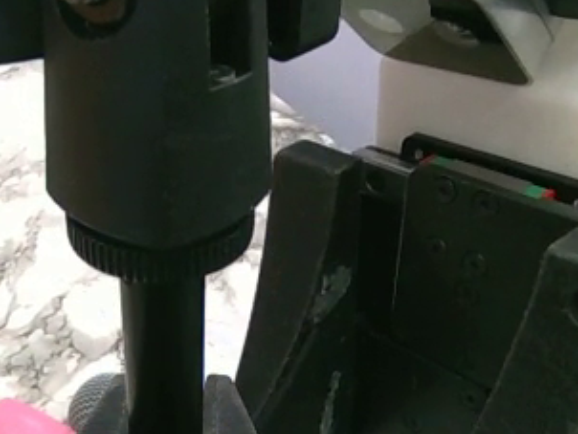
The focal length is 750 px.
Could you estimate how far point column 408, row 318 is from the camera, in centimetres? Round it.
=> Approximately 19cm
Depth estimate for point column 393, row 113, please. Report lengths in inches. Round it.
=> Approximately 7in
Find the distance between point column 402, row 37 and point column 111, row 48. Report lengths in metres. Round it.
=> Approximately 0.11m
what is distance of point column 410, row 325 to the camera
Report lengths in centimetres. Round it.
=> Approximately 19cm
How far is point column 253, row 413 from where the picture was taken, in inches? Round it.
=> Approximately 7in
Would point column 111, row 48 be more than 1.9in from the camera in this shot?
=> Yes
